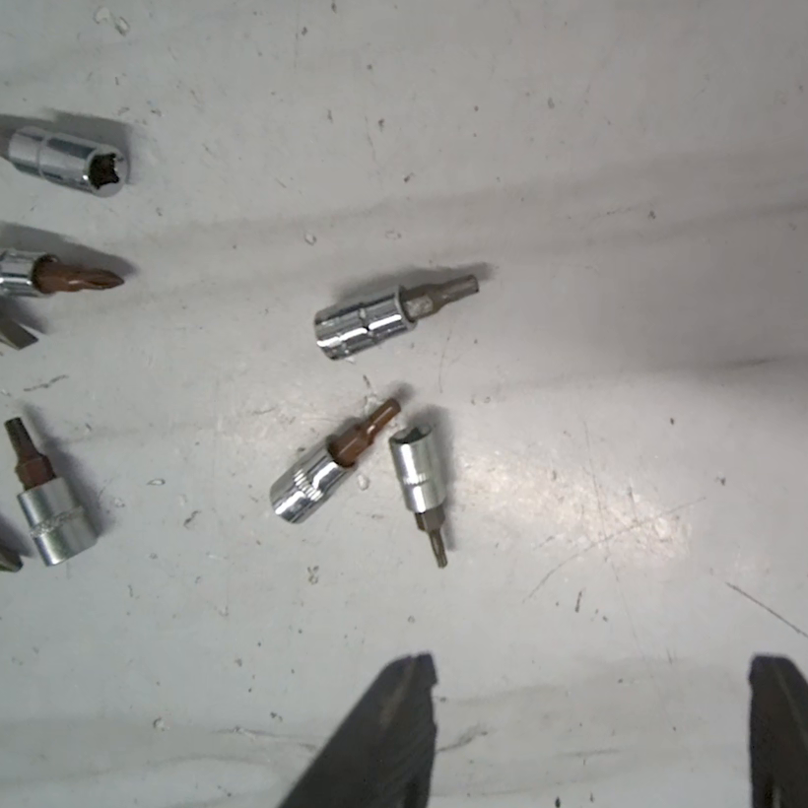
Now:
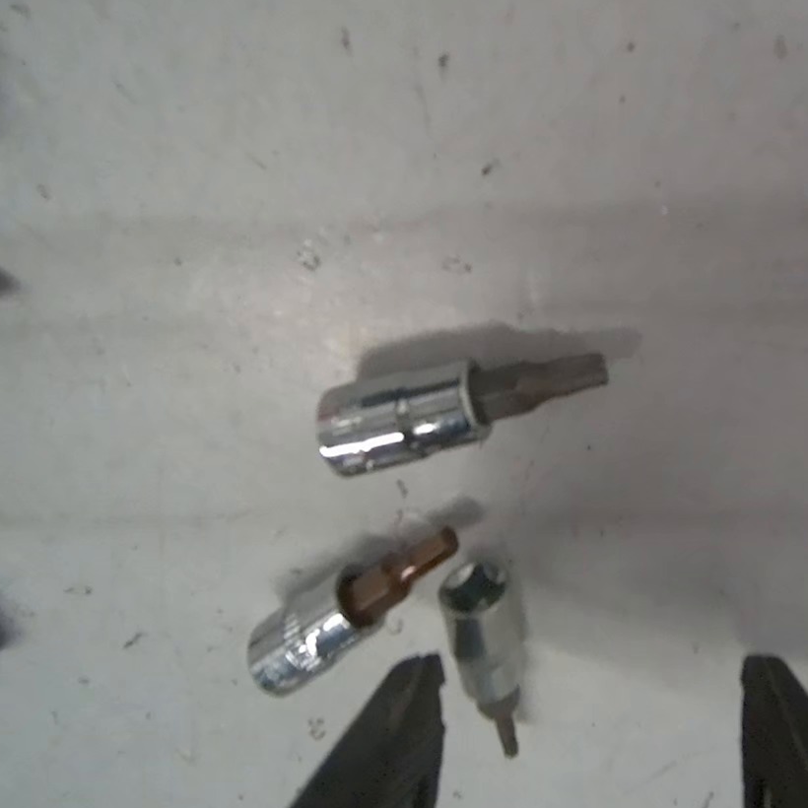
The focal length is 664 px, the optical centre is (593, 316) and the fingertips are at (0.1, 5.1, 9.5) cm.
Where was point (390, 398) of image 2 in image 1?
[356, 309]
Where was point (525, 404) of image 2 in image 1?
[434, 306]
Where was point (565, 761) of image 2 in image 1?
[481, 578]
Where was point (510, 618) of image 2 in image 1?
[434, 454]
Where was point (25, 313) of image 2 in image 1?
[140, 288]
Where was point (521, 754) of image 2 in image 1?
[450, 571]
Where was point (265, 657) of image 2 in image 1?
[280, 503]
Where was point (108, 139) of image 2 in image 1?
[198, 178]
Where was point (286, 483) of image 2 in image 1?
[294, 385]
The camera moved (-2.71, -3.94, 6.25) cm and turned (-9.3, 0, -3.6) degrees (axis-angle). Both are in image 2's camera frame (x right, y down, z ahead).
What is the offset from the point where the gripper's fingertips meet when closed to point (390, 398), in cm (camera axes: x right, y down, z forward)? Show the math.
In image 1: (356, 309)
Lens distortion: small
Corrected for the turn = (356, 309) rotated by (9.3, 0, 3.6) degrees = (356, 185)
Shift in y = 185 - 398 = -213 px
Pixels from centre = 185 - 316 = -131 px
Depth = (focal length * move down - pixels from centre * move ahead) / shift = (664 * (-3.94) - (-131) * 6.25) / (-213) = (-2616.16 - (-818.75)) / (-213) = -1797.41 / (-213) = 8.4 cm
Right of the camera = (x - centre x) * depth / focal length = (390 - 593) * 8.4 / 664 = -2.6 cm
Down from the camera = (y - centre y) * depth / focal length = (398 - 316) * 8.4 / 664 = 1.0 cm
From the fingertips = (right, down, depth) - fingertips = (-2.6, 1.0, 8.4) - (0.1, 5.1, 9.5) = (-2.7, -4.1, -1.1) cm
Between the fingers? no
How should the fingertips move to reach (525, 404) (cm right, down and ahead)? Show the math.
In image 1: (434, 306)
Lens distortion: small
Corrected for the turn = (434, 306) rotated by (9.3, 0, 3.6) degrees = (436, 187)
Shift in y = 187 - 404 = -217 px
Pixels from centre = 187 - 316 = -129 px
Depth = (focal length * move down - pixels from centre * move ahead) / shift = (664 * (-3.94) - (-129) * 6.25) / (-217) = (-2616.16 - (-806.25)) / (-217) = -1809.91 / (-217) = 8.3 cm
Right of the camera = (x - centre x) * depth / focal length = (525 - 593) * 8.3 / 664 = -0.9 cm
Down from the camera = (y - centre y) * depth / focal length = (404 - 316) * 8.3 / 664 = 1.1 cm
From the fingertips = (right, down, depth) - fingertips = (-0.9, 1.1, 8.3) - (0.1, 5.1, 9.5) = (-1.0, -4.0, -1.2) cm
Between the fingers? no
